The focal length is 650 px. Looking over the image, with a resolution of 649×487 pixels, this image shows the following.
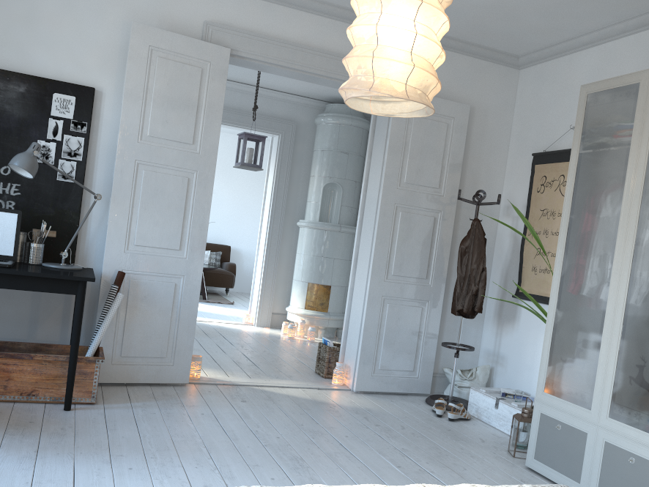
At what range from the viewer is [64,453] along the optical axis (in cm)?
297

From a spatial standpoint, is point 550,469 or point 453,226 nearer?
point 550,469

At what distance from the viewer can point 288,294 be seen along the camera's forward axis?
8.00m

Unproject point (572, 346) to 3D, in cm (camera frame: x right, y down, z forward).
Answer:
(224, 93, 581)

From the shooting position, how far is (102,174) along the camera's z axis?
4310 millimetres

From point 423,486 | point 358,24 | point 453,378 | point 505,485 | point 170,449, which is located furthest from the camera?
point 453,378

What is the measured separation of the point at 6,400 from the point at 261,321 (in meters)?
4.33

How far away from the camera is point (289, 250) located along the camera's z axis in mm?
7976

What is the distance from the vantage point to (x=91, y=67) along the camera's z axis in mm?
4258

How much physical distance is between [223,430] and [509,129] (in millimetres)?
3413

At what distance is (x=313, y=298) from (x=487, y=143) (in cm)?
298

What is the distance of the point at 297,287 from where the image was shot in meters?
7.63

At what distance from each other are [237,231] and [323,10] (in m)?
7.37

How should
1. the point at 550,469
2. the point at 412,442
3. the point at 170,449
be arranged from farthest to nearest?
the point at 412,442
the point at 550,469
the point at 170,449

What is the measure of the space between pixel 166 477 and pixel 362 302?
2.49 m

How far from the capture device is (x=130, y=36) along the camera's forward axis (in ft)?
13.7

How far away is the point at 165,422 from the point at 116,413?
0.30 m

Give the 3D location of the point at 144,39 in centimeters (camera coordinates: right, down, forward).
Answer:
(-115, -130, 421)

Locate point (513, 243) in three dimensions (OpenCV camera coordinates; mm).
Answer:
(1515, 1, 5206)

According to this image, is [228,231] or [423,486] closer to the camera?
[423,486]

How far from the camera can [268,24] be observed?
4.66m

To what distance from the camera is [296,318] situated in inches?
298

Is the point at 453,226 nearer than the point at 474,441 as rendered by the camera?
No
